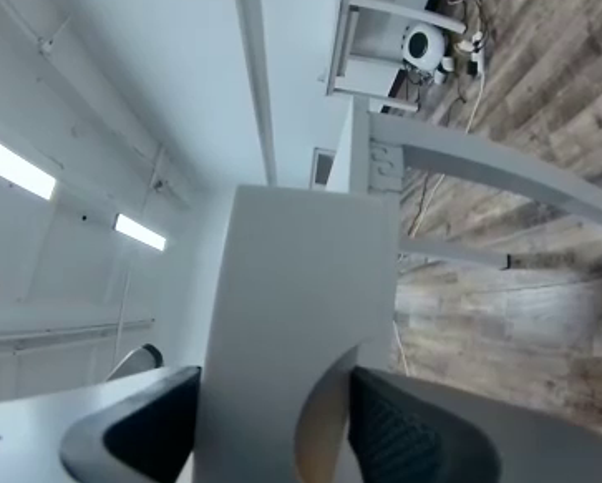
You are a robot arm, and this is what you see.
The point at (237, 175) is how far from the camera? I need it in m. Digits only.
4.021
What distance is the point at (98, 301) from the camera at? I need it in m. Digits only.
2.760
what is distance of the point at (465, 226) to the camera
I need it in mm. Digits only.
1130
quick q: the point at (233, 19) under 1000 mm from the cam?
No
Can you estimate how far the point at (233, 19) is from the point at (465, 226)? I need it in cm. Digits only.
213.2
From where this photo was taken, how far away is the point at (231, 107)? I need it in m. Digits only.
2.506
